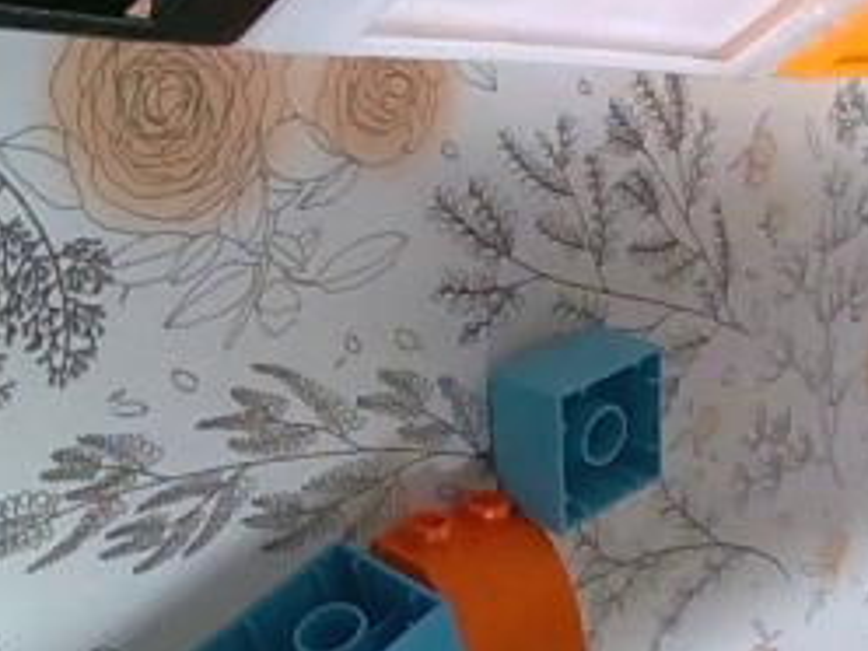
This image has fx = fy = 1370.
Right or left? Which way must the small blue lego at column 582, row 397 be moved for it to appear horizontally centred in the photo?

left

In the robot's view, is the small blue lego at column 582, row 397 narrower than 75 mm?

yep

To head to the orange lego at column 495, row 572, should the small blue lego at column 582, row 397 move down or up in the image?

down

